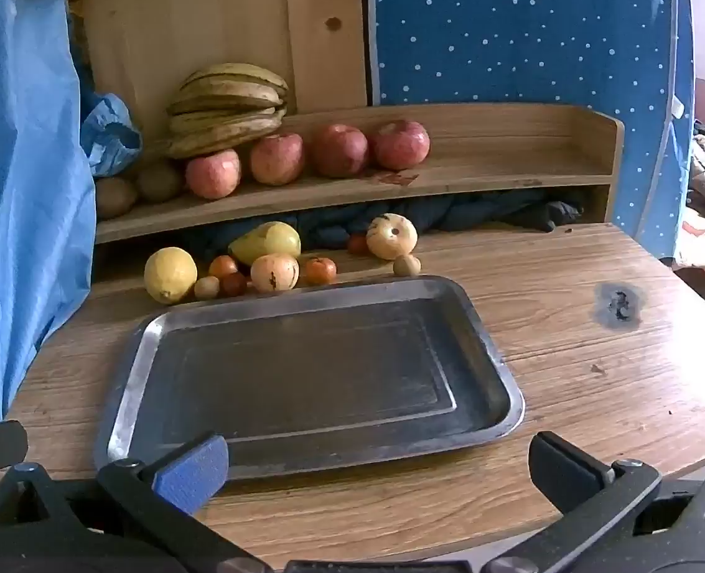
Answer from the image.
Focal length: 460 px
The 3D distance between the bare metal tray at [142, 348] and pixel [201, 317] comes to 6 centimetres.
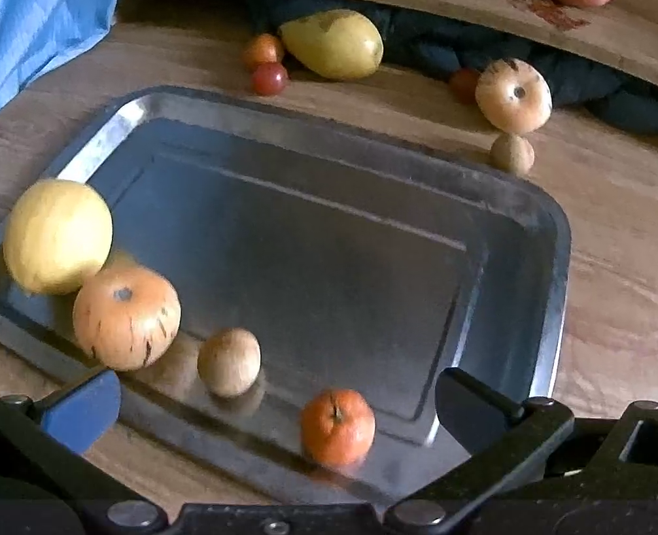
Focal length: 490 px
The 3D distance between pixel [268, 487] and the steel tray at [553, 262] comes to 17 centimetres.
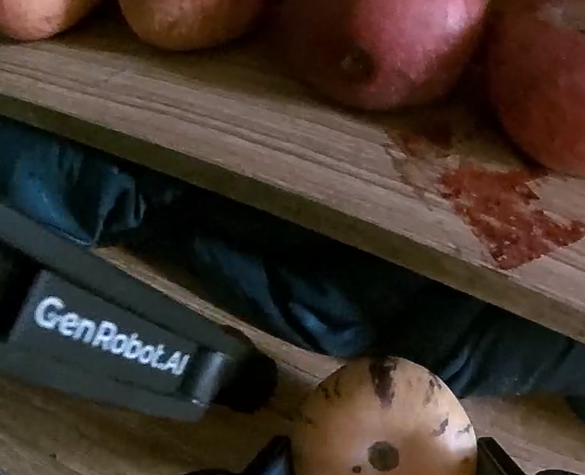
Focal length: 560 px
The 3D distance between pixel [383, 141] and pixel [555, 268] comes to 6 centimetres.
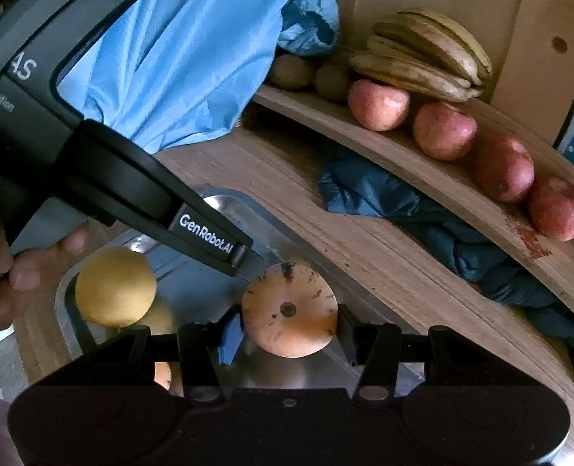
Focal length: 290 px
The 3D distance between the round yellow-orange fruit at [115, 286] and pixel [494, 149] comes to 32 centimetres.
